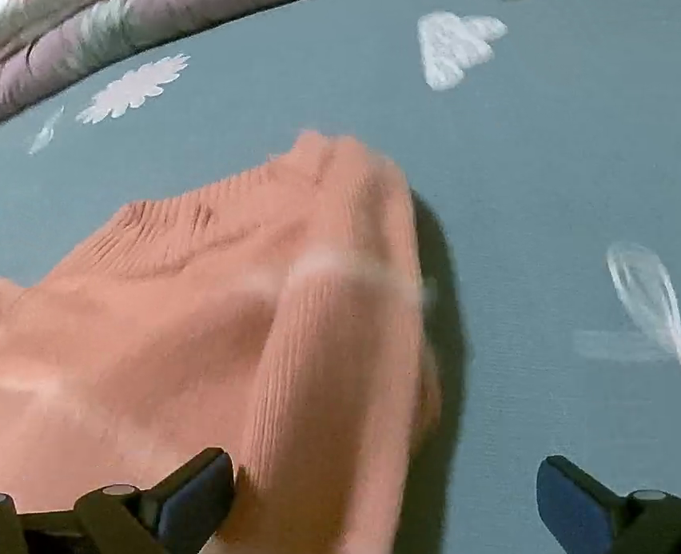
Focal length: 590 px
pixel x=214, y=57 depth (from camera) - 616 millimetres
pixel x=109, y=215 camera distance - 443 millimetres
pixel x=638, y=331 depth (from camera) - 219 millimetres
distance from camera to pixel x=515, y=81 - 377 millimetres
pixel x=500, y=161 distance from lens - 321 millimetres
